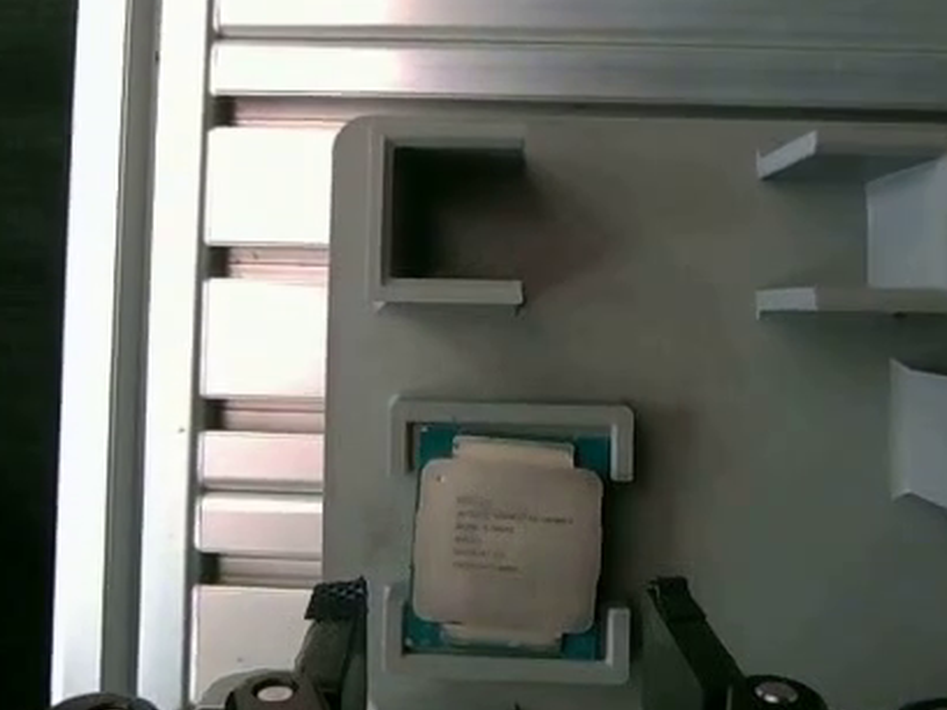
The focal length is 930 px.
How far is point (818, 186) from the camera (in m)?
0.231
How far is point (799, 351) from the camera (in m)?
0.230
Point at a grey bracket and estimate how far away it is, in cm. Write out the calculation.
Position in the image: (913, 170)
Opposite edges: (862, 130), (864, 311)
Span in pixels = √((864 − 862)² + (311 − 130)²) = 181 px
Real span ≈ 3.8 cm
Depth = focal length × real span / span in pixels = 930 × 3.8 / 181 = 19.5 cm
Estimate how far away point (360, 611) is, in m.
0.139
